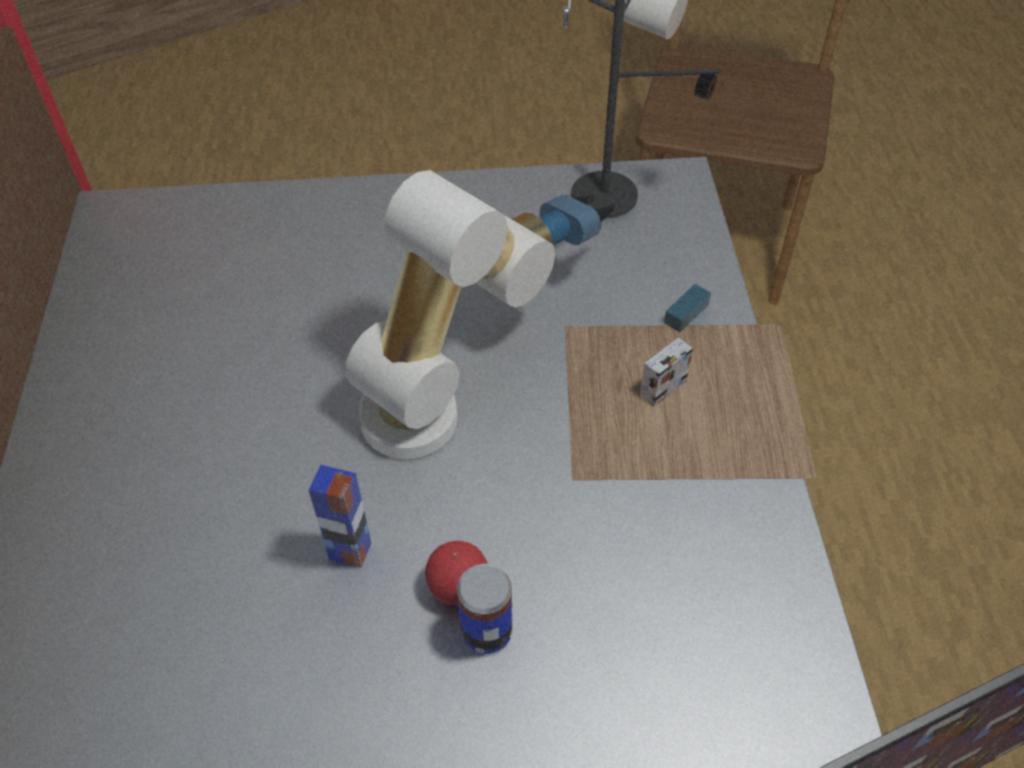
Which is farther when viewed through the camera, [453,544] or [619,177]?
[619,177]

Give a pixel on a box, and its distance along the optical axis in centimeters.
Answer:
(340, 515), 129.0 centimeters

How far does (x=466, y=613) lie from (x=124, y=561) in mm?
501

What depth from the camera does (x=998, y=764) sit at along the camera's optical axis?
195.2 centimetres

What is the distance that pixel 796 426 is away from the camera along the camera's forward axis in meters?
1.532

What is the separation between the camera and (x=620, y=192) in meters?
1.845

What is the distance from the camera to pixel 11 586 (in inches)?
54.18

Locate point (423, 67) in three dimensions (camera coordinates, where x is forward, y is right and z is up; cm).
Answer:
(338.6, -29.1, 104.2)

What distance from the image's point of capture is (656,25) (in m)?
1.675

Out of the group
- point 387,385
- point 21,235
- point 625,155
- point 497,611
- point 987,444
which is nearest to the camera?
point 497,611

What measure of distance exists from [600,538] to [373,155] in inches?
78.27

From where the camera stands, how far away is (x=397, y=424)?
1483mm

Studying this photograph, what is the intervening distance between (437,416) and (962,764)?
79.0cm

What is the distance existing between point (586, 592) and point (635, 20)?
0.939 m

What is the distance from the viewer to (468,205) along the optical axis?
1.296m

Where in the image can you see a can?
(485,608)

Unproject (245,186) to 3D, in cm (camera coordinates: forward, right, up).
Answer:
(188.5, -48.8, 36.2)

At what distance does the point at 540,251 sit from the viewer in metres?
1.487
